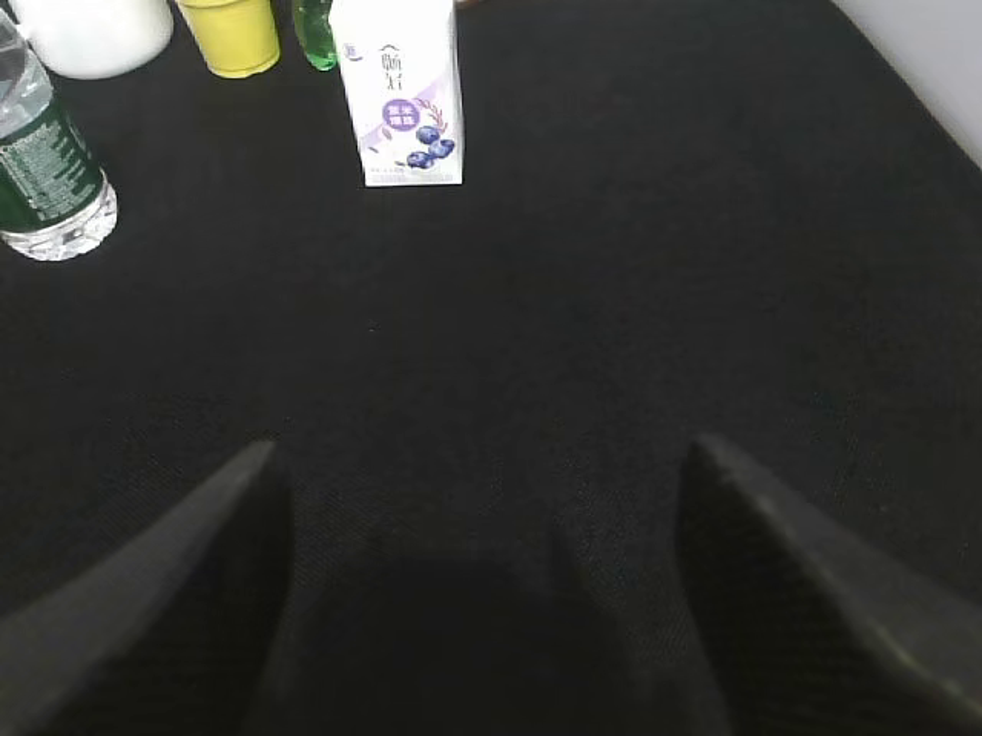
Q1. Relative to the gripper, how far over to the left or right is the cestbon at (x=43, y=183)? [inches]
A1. left: 7.7in

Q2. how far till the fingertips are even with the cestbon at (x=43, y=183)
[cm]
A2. 24.9cm

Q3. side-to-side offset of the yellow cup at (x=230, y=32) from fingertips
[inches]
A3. left: 5.6in

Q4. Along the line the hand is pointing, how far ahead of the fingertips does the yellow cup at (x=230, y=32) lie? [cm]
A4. 38.6cm

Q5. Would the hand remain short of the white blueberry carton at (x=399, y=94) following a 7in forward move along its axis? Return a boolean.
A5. true

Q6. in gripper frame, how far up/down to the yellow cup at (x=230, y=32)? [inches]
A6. up: 2.1in

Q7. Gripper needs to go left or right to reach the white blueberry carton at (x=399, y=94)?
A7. left

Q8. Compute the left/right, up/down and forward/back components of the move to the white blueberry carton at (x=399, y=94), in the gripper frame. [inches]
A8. left: 1.4in, up: 1.2in and forward: 10.9in

